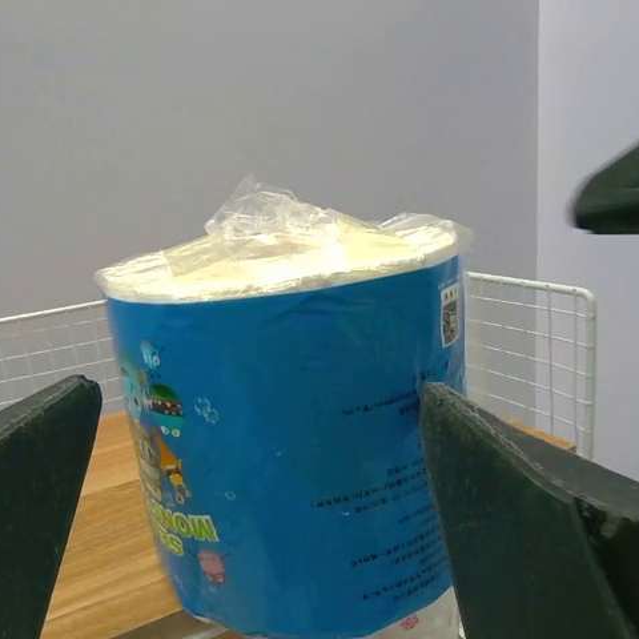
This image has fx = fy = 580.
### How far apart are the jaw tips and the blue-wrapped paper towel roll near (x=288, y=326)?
2.7 centimetres.

